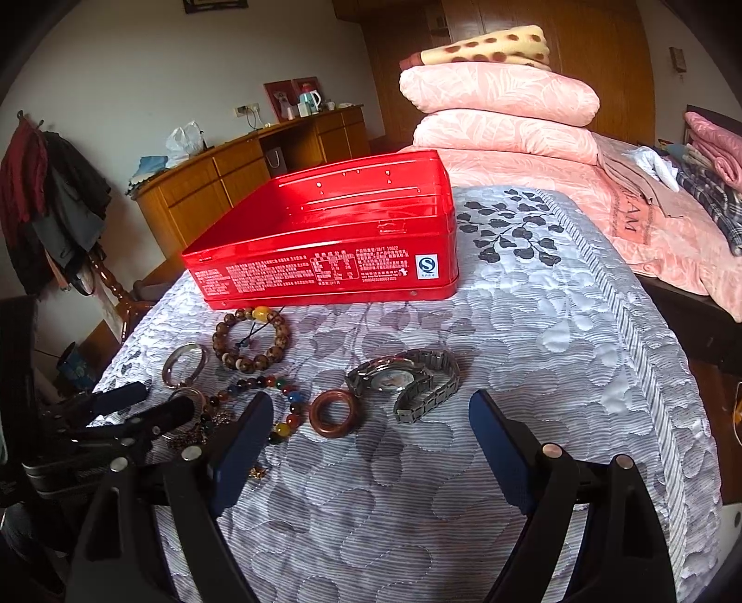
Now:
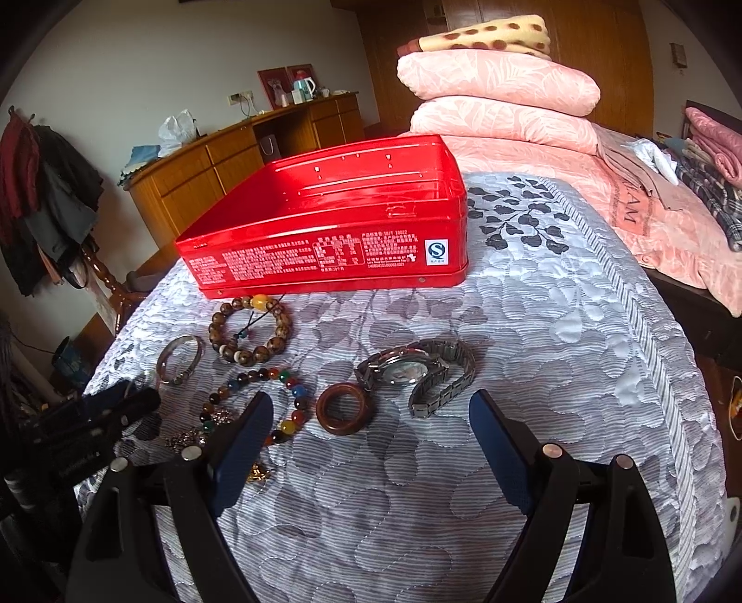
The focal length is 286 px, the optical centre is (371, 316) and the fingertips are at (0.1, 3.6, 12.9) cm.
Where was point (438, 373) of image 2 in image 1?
[424, 381]
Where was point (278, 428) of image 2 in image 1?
[274, 431]
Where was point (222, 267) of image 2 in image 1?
[226, 280]
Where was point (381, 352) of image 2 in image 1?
[370, 360]
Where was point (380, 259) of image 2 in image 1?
[373, 273]
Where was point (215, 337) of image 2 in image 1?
[218, 346]
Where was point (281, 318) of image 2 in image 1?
[280, 329]
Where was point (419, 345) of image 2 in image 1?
[407, 355]
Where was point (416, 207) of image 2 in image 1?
[406, 224]
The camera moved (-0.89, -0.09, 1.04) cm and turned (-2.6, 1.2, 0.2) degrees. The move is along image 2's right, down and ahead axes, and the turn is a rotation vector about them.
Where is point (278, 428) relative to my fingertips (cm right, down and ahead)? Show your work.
Match in image 1: (274, 431)
Lens distortion: too large to triangulate
Depth by eye: about 14.5 cm
Right of the camera: about -5.2 cm
Down from the camera: about 6.3 cm
Offset = (right, down, depth) - fingertips = (-5.2, 6.3, 14.5) - (0.1, 3.6, 12.9) = (-5.3, 2.7, 1.6) cm
Would the fingertips close on that exact spot? no
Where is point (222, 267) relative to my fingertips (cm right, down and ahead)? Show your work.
Match in image 1: (226, 280)
Lens distortion: too large to triangulate
Depth by eye: about 21.6 cm
Right of the camera: about -12.6 cm
Down from the camera: about -4.1 cm
Offset = (right, down, depth) - fingertips = (-12.6, -4.1, 21.6) - (0.1, 3.6, 12.9) = (-12.7, -7.7, 8.7) cm
Would the fingertips close on that exact spot? no
